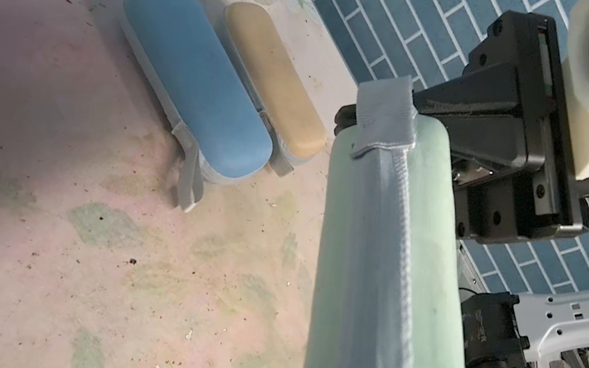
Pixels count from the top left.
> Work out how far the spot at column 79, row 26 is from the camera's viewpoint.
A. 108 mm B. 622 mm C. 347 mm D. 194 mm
C
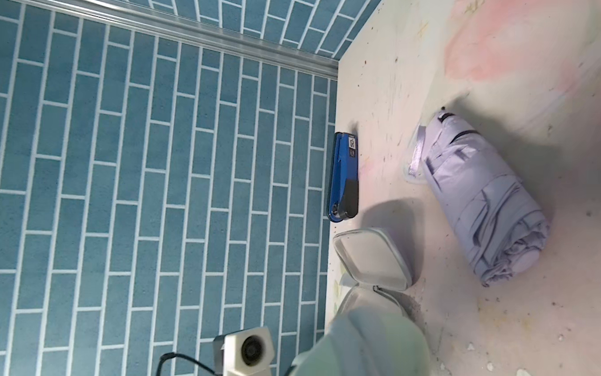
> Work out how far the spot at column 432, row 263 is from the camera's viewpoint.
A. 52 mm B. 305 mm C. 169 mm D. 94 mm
B
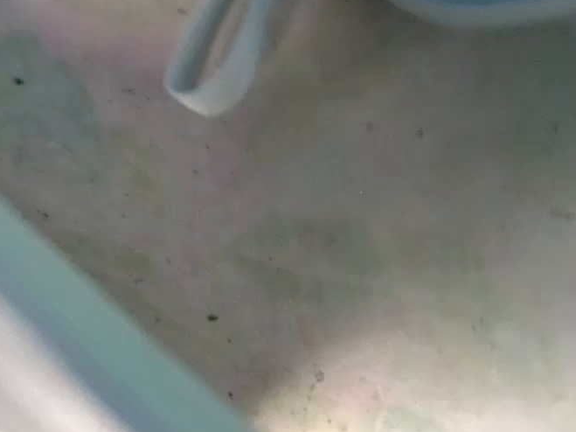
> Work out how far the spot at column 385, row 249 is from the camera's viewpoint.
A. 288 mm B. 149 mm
B
